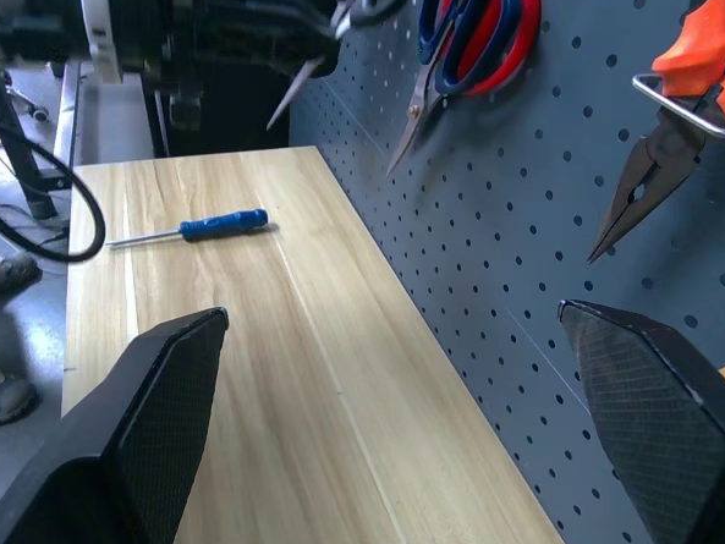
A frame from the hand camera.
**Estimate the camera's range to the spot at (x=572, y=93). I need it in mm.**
242 mm.

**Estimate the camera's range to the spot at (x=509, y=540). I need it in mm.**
292 mm.

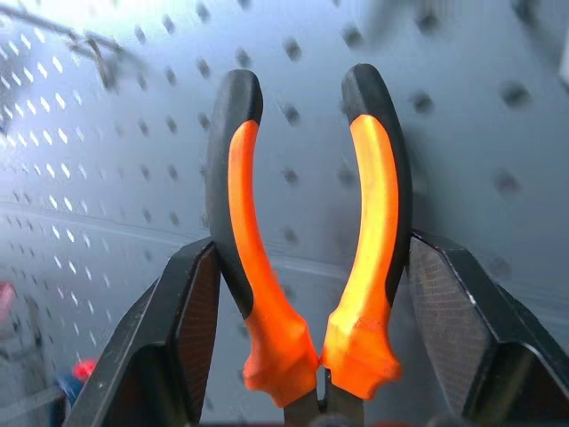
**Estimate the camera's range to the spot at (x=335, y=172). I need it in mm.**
130 mm.

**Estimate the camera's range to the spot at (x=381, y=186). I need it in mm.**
86 mm.

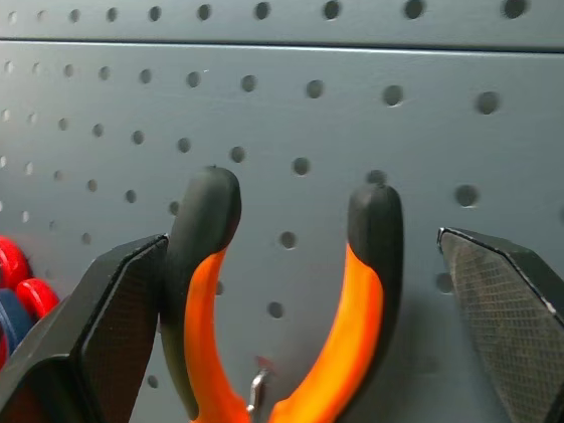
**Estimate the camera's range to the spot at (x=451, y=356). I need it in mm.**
109 mm.

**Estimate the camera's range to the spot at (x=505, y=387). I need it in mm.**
76 mm.

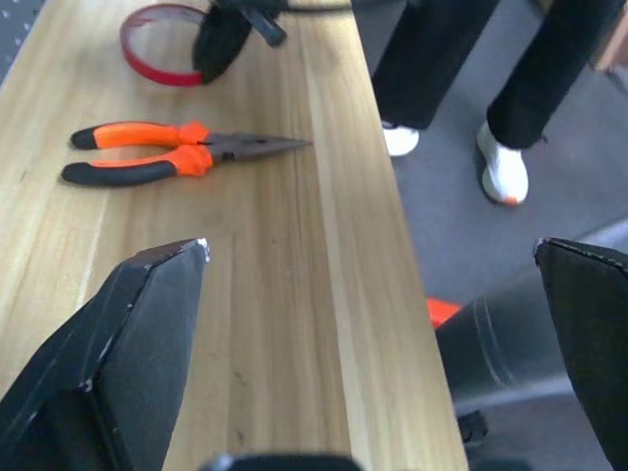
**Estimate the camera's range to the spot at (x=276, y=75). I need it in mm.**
384 mm.

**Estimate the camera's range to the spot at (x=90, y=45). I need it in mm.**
399 mm.

